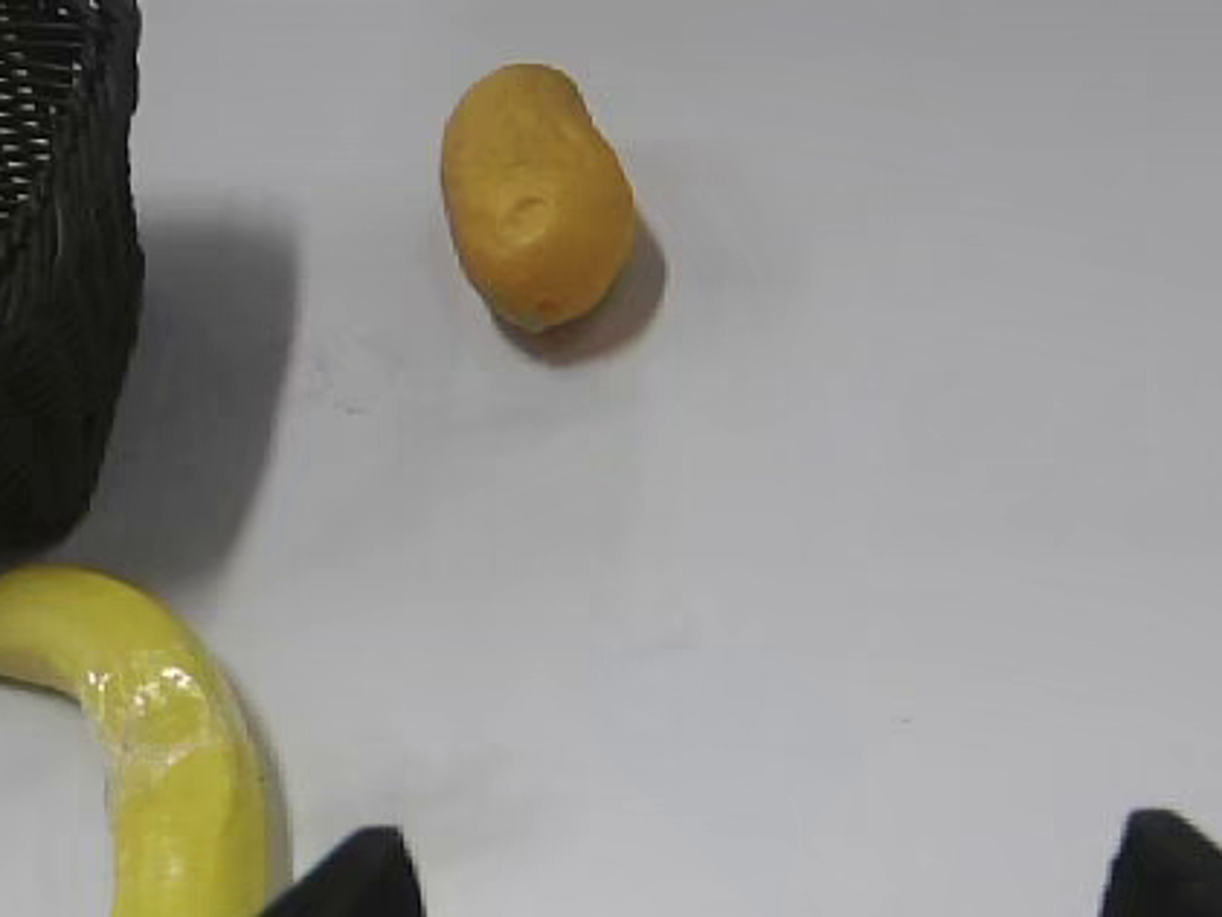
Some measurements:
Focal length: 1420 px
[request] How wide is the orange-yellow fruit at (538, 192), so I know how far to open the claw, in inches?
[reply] 2.3 inches or so.
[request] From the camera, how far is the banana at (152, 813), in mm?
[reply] 341 millimeters, roughly.
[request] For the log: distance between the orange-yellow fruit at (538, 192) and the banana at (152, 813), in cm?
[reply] The distance is about 21.8 centimeters.
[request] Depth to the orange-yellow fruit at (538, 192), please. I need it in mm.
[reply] Its depth is about 440 millimeters.
